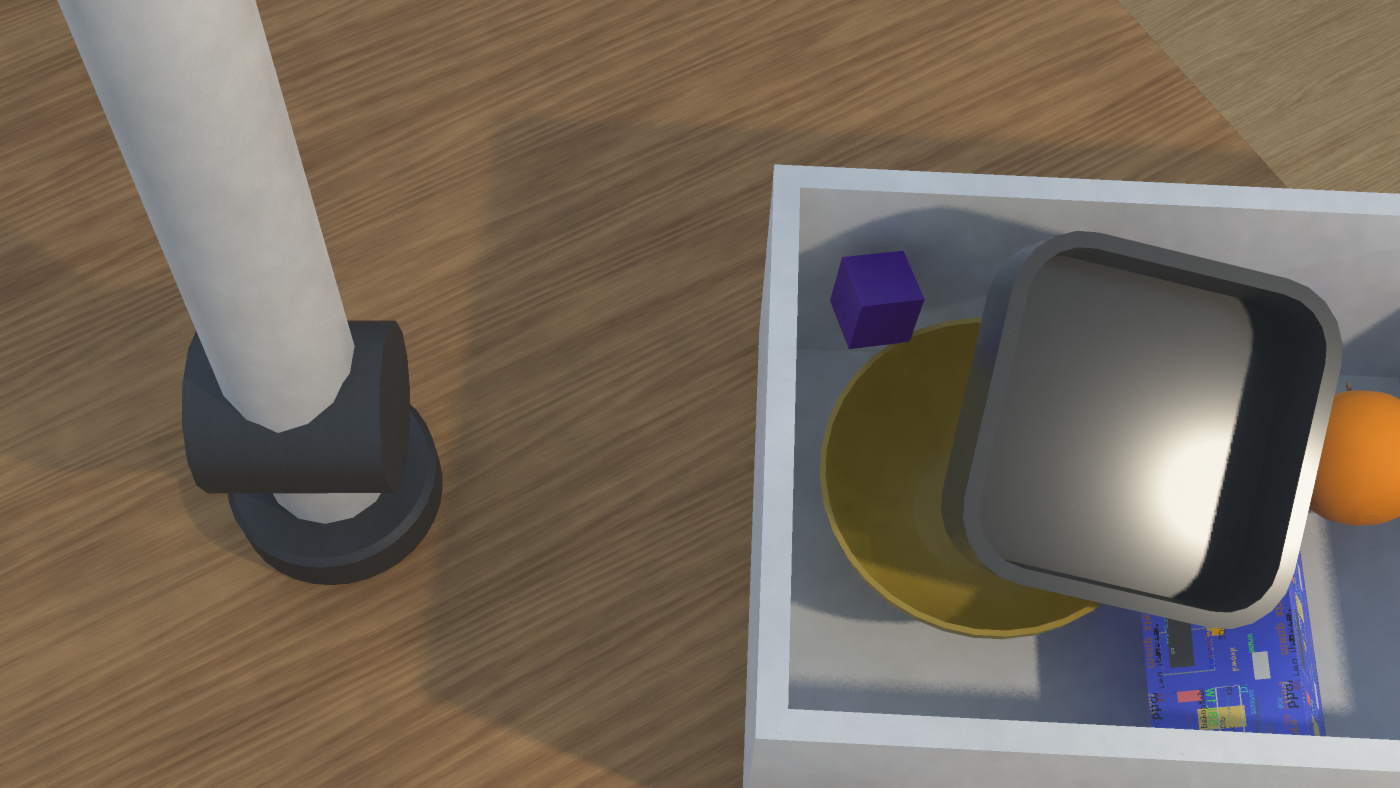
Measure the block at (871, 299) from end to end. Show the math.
Real span ≈ 5.1 cm
Edges: (831, 304), (922, 294)
Apparent span = √((922 - 831)² + (304 - 294)²) = 92 px
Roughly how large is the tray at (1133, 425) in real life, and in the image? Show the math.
Real span ≈ 16.8 cm
Edges: (966, 387), (1317, 467)
Apparent span = √((1317 - 966)² + (467 - 387)²) = 360 px
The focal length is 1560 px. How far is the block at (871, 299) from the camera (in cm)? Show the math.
Distance = focal length · real span / apparent span = 1560 · 5.1 / 92 = 86.5 cm
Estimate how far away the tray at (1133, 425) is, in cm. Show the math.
Distance = focal length · real span / apparent span = 1560 · 16.8 / 360 = 72.8 cm
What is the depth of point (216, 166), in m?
0.611
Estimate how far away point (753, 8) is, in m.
1.072
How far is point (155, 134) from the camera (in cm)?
59.4
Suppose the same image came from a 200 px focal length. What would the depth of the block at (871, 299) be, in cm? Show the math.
Distance = focal length · real span / apparent span = 200 · 5.1 / 92 = 11.1 cm
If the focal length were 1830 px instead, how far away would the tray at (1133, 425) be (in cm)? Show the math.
Distance = focal length · real span / apparent span = 1830 · 16.8 / 360 = 85.4 cm
